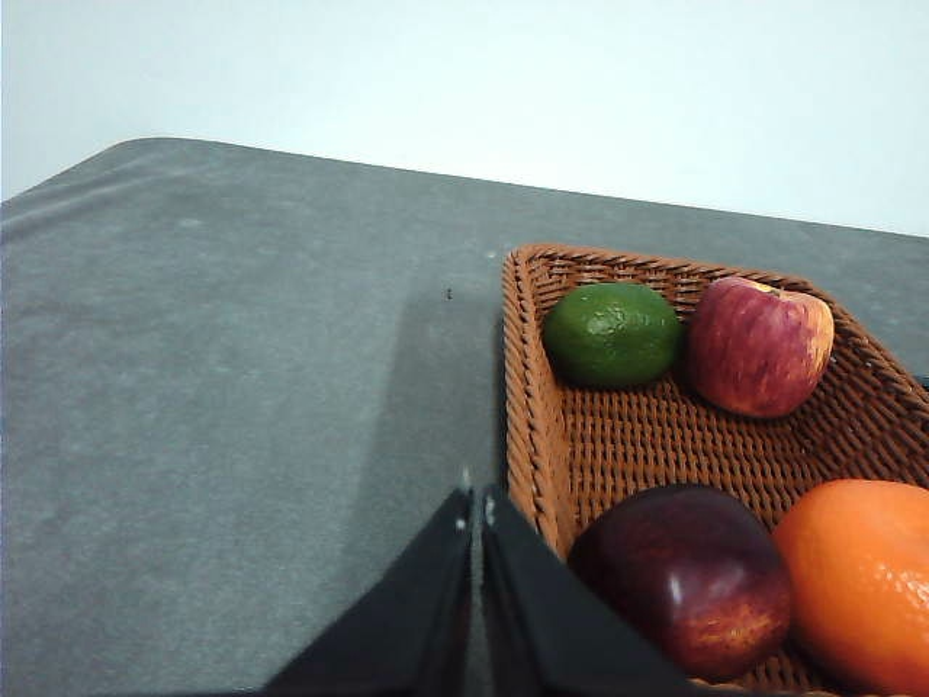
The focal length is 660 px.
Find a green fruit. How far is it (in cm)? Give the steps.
Pixel: (611, 334)
Endpoints: (612, 283), (612, 386)
Size in pixels = 386 - 283 = 103 px
True size ≈ 5.5 cm
Depth = focal length * true size / size in pixels = 660 * 5.5 / 103 = 35.2 cm
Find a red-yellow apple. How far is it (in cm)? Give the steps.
Pixel: (759, 340)
Endpoints: (742, 412), (772, 288)
Size in pixels = sqrt((772 - 742)^2 + (412 - 288)^2) = 128 px
True size ≈ 6.5 cm
Depth = focal length * true size / size in pixels = 660 * 6.5 / 128 = 33.5 cm
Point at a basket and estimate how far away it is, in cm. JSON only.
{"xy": [585, 449], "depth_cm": 32.1}
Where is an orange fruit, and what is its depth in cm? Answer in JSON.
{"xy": [852, 540], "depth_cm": 21.6}
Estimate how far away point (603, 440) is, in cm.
33.2
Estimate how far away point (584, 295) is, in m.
0.351
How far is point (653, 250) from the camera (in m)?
0.607
